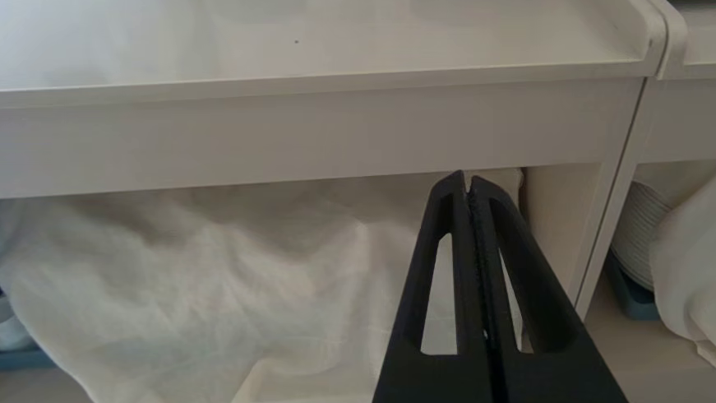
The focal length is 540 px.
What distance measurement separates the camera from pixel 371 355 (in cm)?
71.2

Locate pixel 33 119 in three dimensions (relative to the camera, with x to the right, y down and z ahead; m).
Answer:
(-0.241, -0.061, 0.434)

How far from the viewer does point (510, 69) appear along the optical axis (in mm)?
396

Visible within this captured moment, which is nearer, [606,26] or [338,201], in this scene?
[606,26]

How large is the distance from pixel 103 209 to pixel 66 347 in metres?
0.186

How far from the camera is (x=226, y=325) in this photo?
0.738 meters

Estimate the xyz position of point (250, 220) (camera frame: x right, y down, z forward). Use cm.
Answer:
(-13.3, 2.3, 69.7)

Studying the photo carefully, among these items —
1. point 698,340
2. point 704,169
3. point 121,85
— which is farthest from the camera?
point 698,340

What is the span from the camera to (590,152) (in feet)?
1.491

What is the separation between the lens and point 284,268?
68.8 centimetres

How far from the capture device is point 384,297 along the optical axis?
0.690m

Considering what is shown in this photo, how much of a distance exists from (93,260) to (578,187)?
60.8 centimetres

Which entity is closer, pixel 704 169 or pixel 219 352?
pixel 704 169

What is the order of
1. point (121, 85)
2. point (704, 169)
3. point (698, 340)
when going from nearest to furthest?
point (121, 85) → point (704, 169) → point (698, 340)

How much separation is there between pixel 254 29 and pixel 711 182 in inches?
21.60

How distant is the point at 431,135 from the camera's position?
439 millimetres

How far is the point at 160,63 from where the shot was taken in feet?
1.415

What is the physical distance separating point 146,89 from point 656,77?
389mm

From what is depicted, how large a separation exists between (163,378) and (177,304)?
11.6 cm

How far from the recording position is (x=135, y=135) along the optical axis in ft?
1.452

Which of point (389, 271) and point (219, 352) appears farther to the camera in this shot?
point (219, 352)

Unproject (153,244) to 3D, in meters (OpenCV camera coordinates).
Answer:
(-0.261, 0.056, 0.726)

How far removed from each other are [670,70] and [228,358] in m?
0.658
